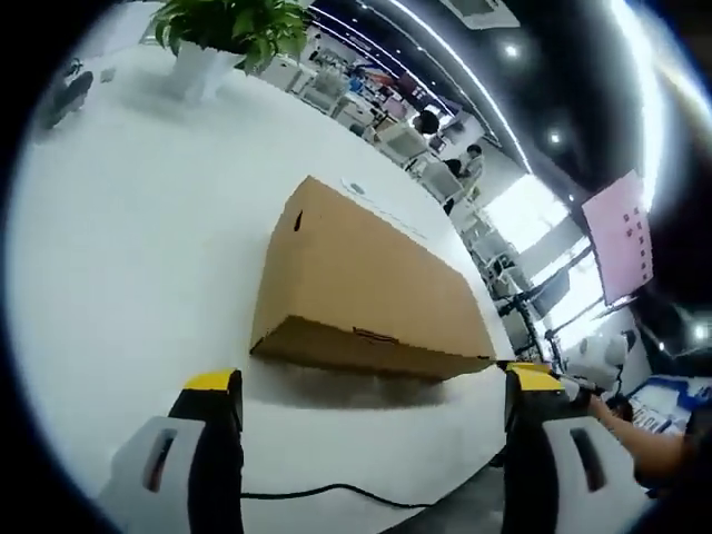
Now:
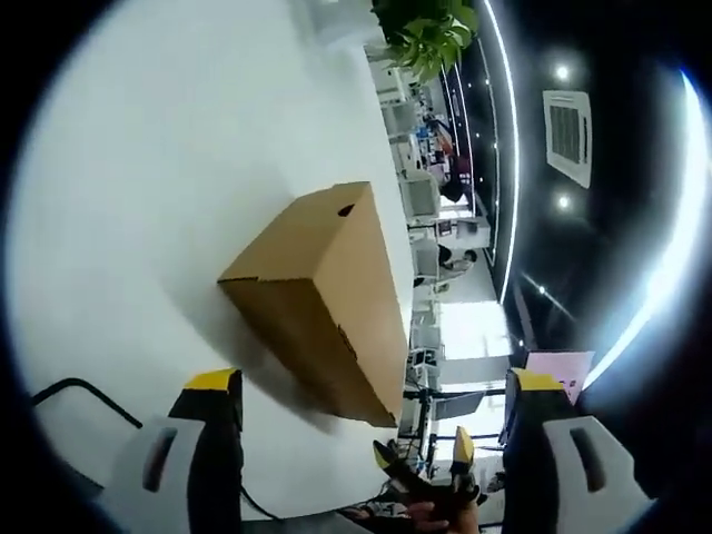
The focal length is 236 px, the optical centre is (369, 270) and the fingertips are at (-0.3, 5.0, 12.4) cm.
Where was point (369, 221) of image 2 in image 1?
[337, 205]
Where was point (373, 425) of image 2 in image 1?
[474, 372]
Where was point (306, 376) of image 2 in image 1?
[386, 373]
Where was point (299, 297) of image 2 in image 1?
[301, 332]
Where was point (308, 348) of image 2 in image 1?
[358, 357]
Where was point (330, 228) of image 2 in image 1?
[293, 249]
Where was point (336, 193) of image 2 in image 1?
[289, 208]
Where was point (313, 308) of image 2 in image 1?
[321, 332]
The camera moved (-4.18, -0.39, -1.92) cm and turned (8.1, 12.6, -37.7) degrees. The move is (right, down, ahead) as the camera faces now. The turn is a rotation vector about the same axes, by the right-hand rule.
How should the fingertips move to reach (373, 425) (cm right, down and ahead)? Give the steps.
Same point in image 1: (474, 372)
Lens distortion: too large to triangulate
Depth by eye ≈ 29.5 cm
Right of the camera ≈ 0.5 cm
Down from the camera ≈ 23.1 cm
From the fingertips = (right, down, depth) - fingertips = (0.5, 23.1, 29.5) - (-0.3, 5.0, 12.4) = (0.8, 18.1, 17.1) cm
Would closing now pinch that exact spot? no
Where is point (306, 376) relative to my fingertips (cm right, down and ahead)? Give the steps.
Same point in image 1: (386, 373)
Lens distortion: small
Without the rotation = (386, 373) rotated by (-8.1, -12.6, 37.7) degrees = (250, 388)
Parallax in x = 250 - 306 = -56 px
Pixels from centre = 250 - 369 = -119 px
Depth = (focal length * move right - pixels from centre * move ahead) / parallax = (236 * (-4.18) - (-119) * (-1.92)) / (-56) = (-986.48 - 228.48) / (-56) = -1214.96 / (-56) = 21.7 cm
Right of the camera ≈ -6.4 cm
Down from the camera ≈ 10.8 cm
From the fingertips = (right, down, depth) - fingertips = (-6.4, 10.8, 21.7) - (-0.3, 5.0, 12.4) = (-6.1, 5.8, 9.3) cm
Would closing now pinch that exact spot? no
